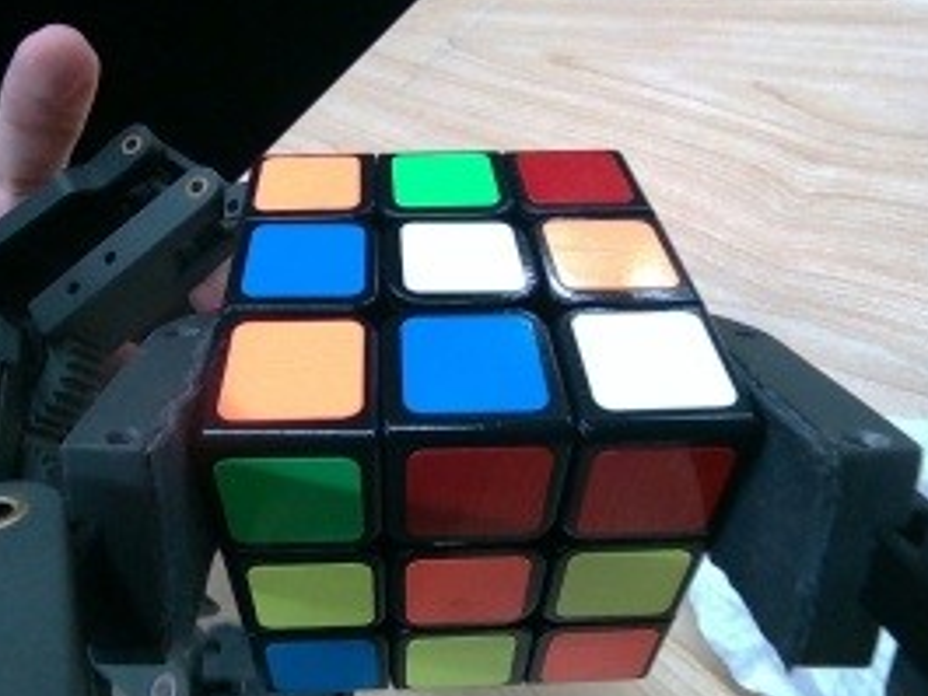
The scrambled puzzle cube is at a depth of 2.9 in.
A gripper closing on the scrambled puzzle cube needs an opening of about 2.1 in.
